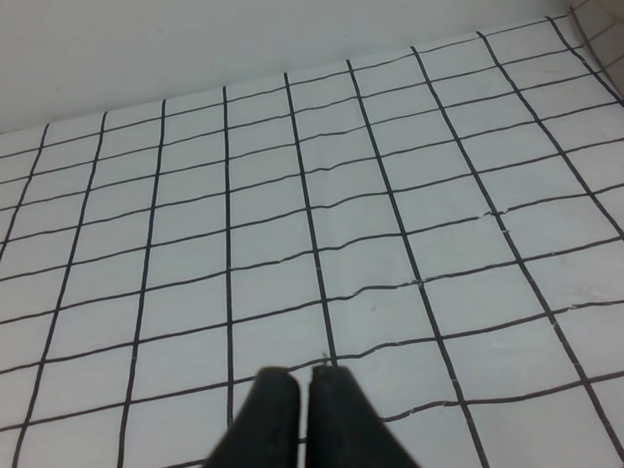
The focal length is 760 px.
Question: How far away does point [66, 456] sit from the point where this was shot?
a. 0.318 metres b. 0.145 metres
Answer: a. 0.318 metres

Question: Camera distance of point [603, 458]?
a. 0.554 metres b. 0.270 metres
Answer: b. 0.270 metres

Question: Please tell me the depth of point [121, 299] as seen from the camera.
a. 0.394 metres b. 0.643 metres
Answer: a. 0.394 metres

Question: farther from camera: point [414, 196] than point [285, 345]?
a. No b. Yes
Answer: b. Yes

Question: Checking: how far is point [184, 116] from my camera right now?
a. 0.546 metres b. 0.784 metres c. 0.381 metres
Answer: a. 0.546 metres

Question: Looking at this photo, what's the depth of point [77, 181]?
a. 0.240 metres b. 1.057 metres c. 0.504 metres d. 0.115 metres
Answer: c. 0.504 metres

Question: What is the distance between point [77, 181] and point [184, 116], measured point to point?
a. 0.091 metres b. 0.167 metres
Answer: a. 0.091 metres

Question: What's the straight distance from point [414, 196] over to point [121, 299]?
a. 0.166 metres b. 0.076 metres
Answer: a. 0.166 metres

